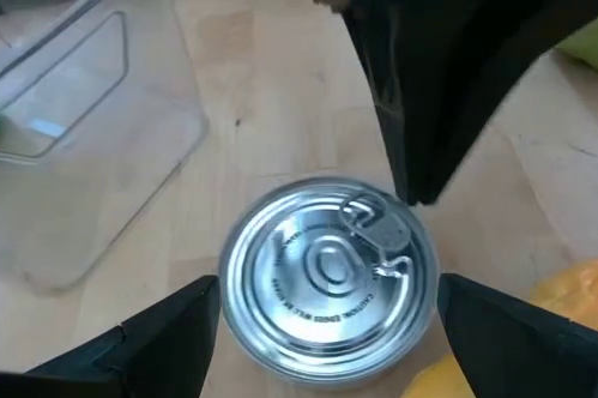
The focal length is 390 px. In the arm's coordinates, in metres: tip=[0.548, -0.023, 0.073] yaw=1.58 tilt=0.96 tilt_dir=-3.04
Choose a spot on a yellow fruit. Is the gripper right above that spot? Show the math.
Yellow fruit: pixel (590, 313)
Going straight down, the gripper lands at: (334, 327)
Error right in the image: about 0.077 m
Error up in the image: about -0.004 m
Image right, in the arm's axes = (cos(yaw), sin(yaw)) = (cos(1.58), sin(1.58)) = (-0.009, 1.000)
Image up, in the arm's axes = (-sin(yaw), cos(yaw)) = (-1.000, -0.009)
Move = error right * image right + error up * image up = 0.077 * (-0.009, 1.000) + (-0.004) * (-1.000, -0.009) = (0.003, 0.077) m
Target = tip + move = (0.548, -0.023) + (0.003, 0.077) = (0.551, 0.054) m
Distance to move = sqrt(0.003^2 + 0.077^2) = 0.077 m
Lined up (within 0.02 m)? 0.077 >= 0.02, so no
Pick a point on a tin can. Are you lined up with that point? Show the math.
Tin can: pixel (328, 279)
Going straight down, the gripper lands at: (334, 327)
Error right in the image: about -0.001 m
Error up in the image: about 0.018 m
Image right, in the arm's axes = (cos(yaw), sin(yaw)) = (cos(1.58), sin(1.58)) = (-0.009, 1.000)
Image up, in the arm's axes = (-sin(yaw), cos(yaw)) = (-1.000, -0.009)
Move = error right * image right + error up * image up = -0.001 * (-0.009, 1.000) + 0.018 * (-1.000, -0.009) = (-0.018, -0.001) m
Target = tip + move = (0.548, -0.023) + (-0.018, -0.001) = (0.530, -0.024) m
Distance to move = sqrt((-0.018)^2 + (-0.001)^2) = 0.018 m
Lined up (within 0.02 m)? 0.018 < 0.02, so yes
